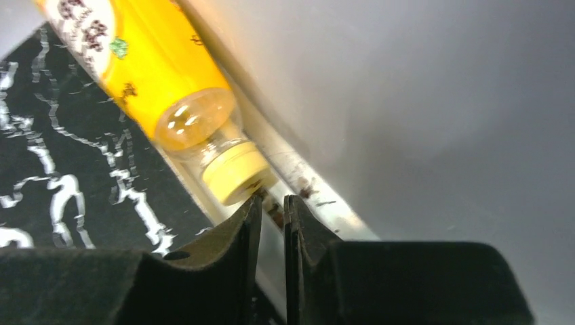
Q1. in the frame, does the yellow cap @ <236, 172> sit left or right of the yellow bottle @ <132, 40>?
A1. Right.

Q2. Within the camera frame, is the yellow bottle @ <132, 40> situated up or down from the yellow cap @ <236, 172>?
A2. Up.

Q3. In terms of width, is the yellow cap @ <236, 172> smaller than 1cm?
A3. No.

